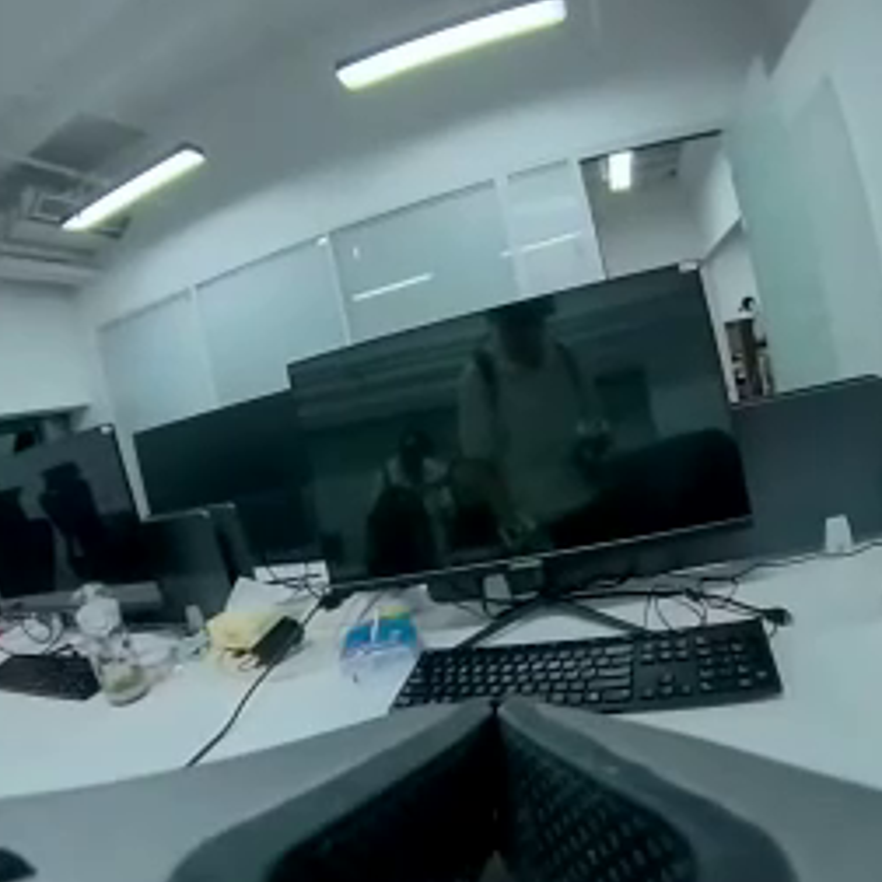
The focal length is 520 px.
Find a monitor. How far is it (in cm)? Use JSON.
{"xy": [544, 428], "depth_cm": 69.6}
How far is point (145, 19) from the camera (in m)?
2.062
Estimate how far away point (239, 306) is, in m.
3.360
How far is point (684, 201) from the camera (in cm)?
428.1
